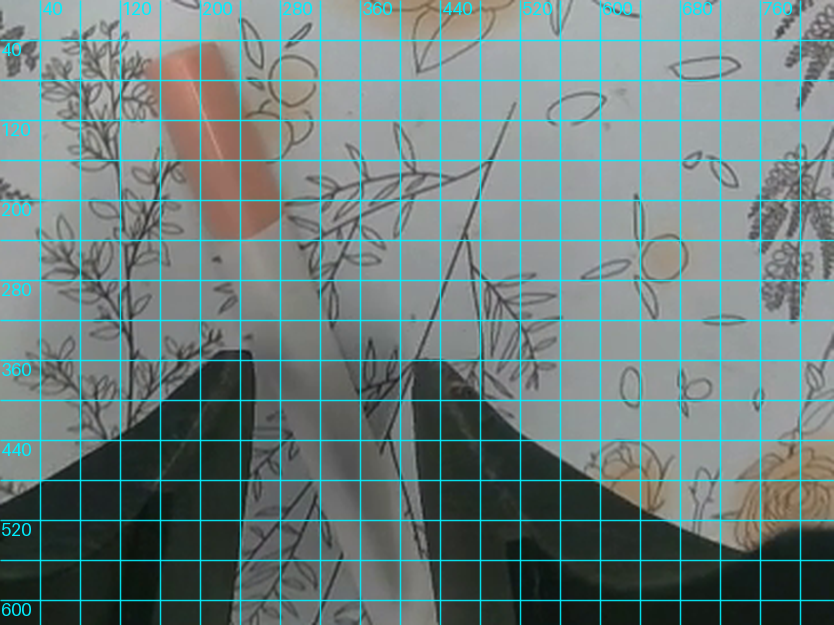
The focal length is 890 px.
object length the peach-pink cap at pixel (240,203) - 3 centimeters
